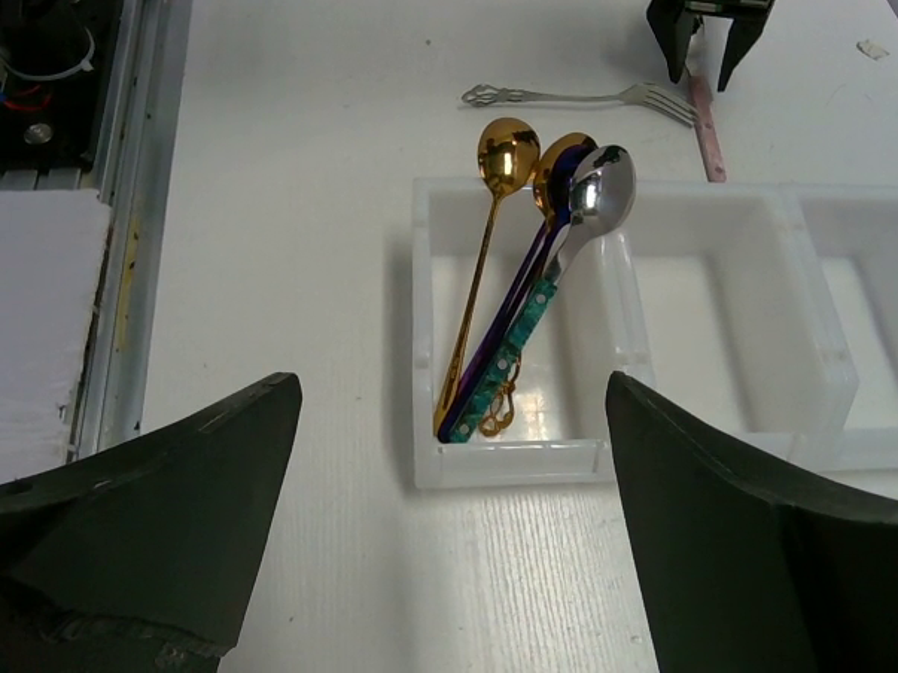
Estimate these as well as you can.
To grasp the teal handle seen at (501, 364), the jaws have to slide right.
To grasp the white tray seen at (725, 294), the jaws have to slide right.
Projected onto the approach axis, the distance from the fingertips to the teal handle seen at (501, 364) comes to 124 mm.
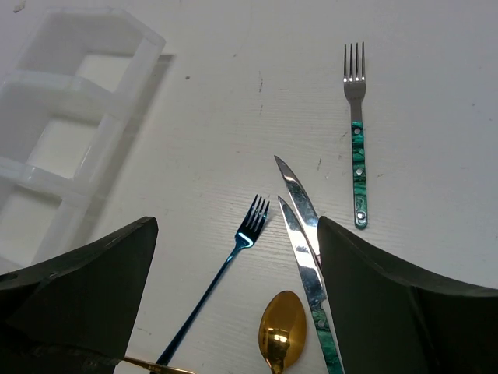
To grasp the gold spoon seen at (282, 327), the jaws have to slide right.
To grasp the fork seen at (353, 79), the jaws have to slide right.
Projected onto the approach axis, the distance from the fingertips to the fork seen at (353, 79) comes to 249 mm.
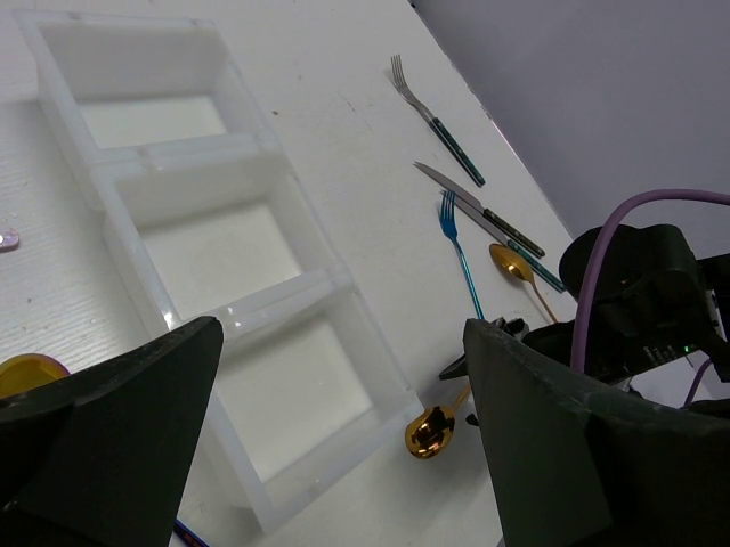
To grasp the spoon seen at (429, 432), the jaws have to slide right.
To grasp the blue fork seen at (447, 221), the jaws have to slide right.
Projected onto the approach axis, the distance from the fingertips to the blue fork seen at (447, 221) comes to 326 mm.
